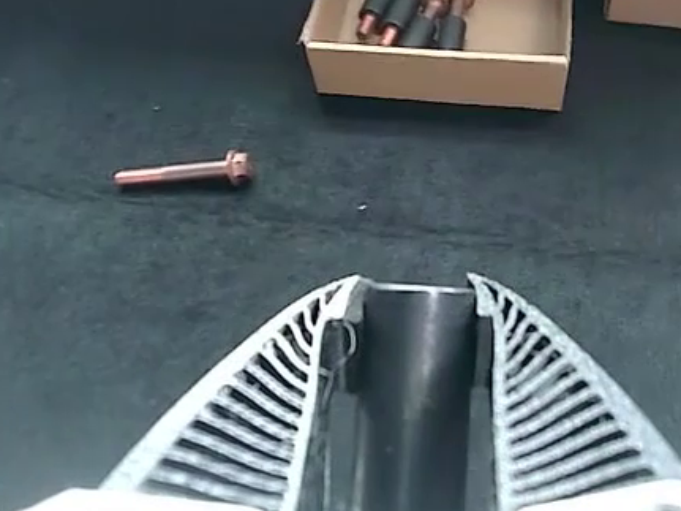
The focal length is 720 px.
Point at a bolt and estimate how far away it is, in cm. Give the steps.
Pixel: (184, 173)
Endpoints: (120, 170), (251, 168)
Apparent size = √((251 − 120)² + (170 − 168)²) = 131 px
True size ≈ 7.8 cm
Distance = focal length × true size / apparent size = 720 × 7.8 / 131 = 42.9 cm
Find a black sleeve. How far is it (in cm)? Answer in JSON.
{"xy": [411, 405], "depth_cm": 12.2}
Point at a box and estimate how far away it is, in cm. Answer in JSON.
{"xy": [436, 73], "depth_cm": 42.5}
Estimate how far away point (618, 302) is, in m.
0.37
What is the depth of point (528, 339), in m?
0.11
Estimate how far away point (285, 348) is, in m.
0.11
